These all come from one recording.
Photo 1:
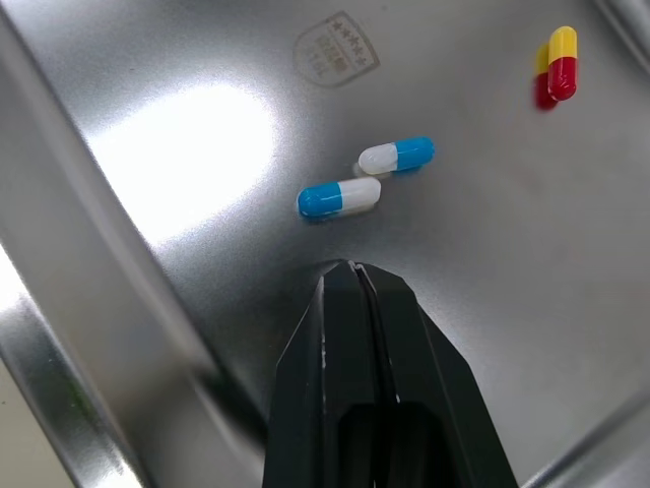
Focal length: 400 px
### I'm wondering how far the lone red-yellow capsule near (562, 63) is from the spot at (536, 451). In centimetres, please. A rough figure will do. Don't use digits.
Eleven centimetres.

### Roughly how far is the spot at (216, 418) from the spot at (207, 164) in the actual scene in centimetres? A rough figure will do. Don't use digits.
Six centimetres.

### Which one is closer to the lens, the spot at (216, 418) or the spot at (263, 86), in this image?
The spot at (216, 418).

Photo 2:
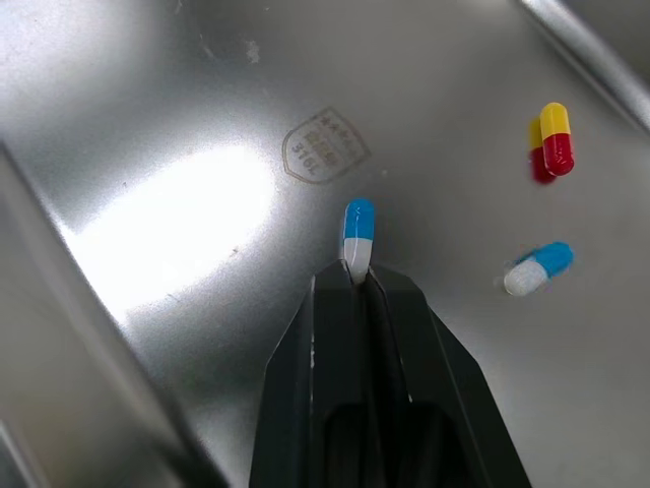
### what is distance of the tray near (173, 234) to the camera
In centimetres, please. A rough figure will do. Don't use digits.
Eleven centimetres.

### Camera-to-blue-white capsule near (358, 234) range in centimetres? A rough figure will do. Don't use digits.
Ten centimetres.

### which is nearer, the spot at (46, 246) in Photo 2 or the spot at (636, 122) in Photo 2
The spot at (46, 246) in Photo 2.

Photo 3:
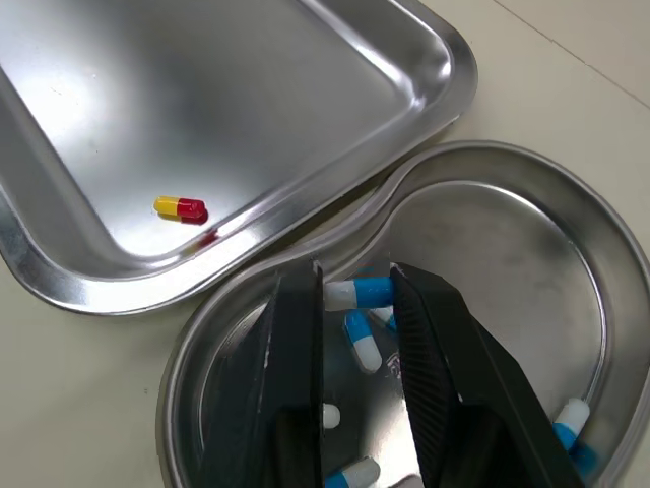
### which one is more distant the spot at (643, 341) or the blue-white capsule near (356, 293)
The spot at (643, 341).

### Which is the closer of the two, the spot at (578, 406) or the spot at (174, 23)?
The spot at (578, 406).

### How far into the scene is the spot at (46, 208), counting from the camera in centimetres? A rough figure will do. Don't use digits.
Fifteen centimetres.

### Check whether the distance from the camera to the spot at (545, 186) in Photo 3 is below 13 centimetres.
Nope.

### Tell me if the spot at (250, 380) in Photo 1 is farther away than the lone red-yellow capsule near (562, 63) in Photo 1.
Nope.

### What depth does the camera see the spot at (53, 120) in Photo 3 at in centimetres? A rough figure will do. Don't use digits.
Nineteen centimetres.

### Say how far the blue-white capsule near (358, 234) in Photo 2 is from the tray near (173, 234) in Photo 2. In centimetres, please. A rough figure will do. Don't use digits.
Five centimetres.

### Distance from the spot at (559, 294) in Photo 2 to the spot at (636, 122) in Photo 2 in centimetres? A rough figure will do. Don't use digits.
Seven centimetres.

